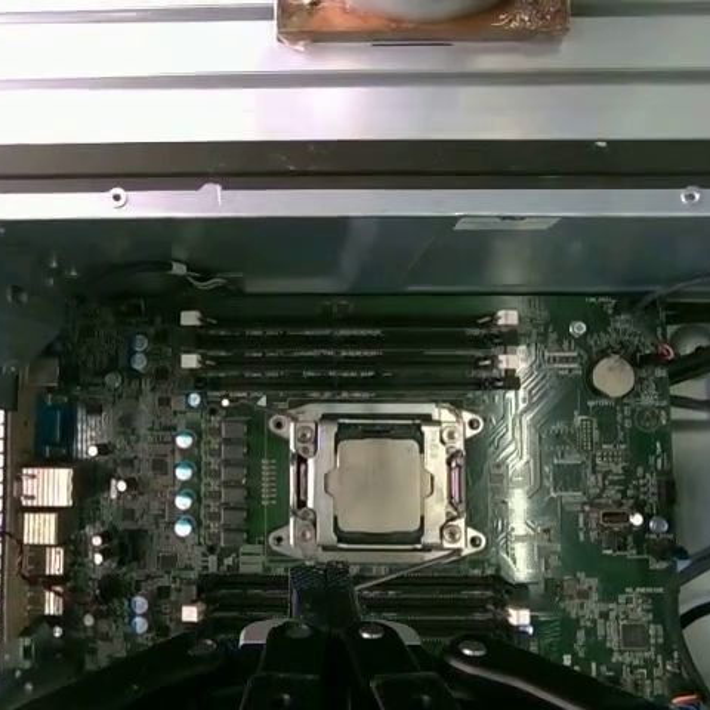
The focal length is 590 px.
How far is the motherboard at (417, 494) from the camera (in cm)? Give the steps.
Real span ≈ 30.3 cm
Opposite edges: (21, 490), (673, 498)
Apparent span = √((673 − 21)² + (498 − 490)²) = 652 px
Depth = focal length × real span ÷ apparent span = 590 × 30.3 ÷ 652 = 27.4 cm
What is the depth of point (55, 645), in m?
0.276
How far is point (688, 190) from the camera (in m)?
0.139
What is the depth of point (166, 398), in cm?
28.8
